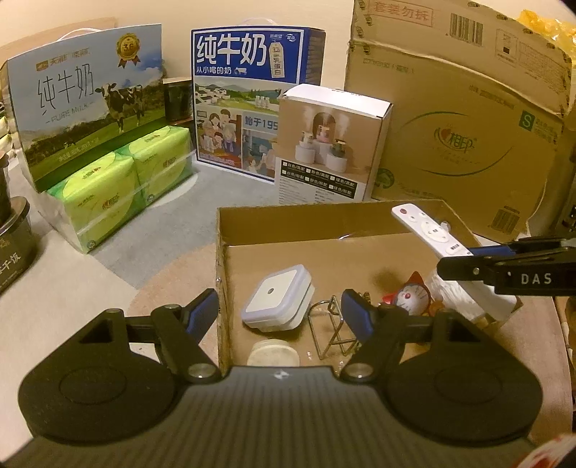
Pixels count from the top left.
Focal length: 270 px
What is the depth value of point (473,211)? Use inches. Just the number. 15.6
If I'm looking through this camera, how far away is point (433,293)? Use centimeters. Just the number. 26.5
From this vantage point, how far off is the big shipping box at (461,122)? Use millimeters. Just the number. 328
